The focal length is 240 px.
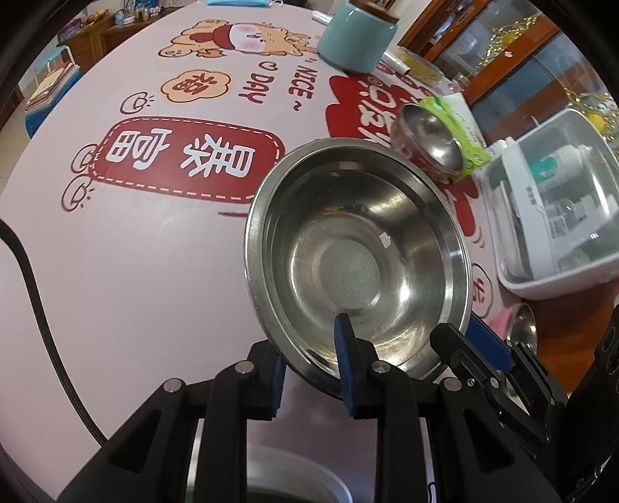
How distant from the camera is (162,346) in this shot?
147 millimetres

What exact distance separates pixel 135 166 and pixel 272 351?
0.21m

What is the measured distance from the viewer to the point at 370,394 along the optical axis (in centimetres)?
6.8

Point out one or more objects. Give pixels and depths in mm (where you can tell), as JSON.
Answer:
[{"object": "wide steel bowl", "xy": [359, 263], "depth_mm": 164}, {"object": "white plastic storage box", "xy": [553, 201]}]

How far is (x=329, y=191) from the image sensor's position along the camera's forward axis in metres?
0.15

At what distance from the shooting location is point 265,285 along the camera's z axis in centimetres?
9.3

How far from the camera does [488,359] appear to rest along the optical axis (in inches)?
4.66

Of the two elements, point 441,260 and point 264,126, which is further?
point 264,126

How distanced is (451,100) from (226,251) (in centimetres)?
38.5

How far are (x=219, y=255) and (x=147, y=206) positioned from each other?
8.1 cm

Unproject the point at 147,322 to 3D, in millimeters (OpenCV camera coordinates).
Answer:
(-122, 45, 147)

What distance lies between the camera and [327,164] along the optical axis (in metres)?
0.13

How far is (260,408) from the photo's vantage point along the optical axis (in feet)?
0.21

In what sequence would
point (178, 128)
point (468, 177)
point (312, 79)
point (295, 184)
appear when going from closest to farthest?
point (295, 184) → point (178, 128) → point (312, 79) → point (468, 177)

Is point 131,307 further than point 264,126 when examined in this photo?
No

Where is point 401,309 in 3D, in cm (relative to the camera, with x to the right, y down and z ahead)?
(6.8, 3.4, 16.3)

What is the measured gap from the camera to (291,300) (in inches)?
5.57

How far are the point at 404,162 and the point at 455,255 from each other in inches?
2.93
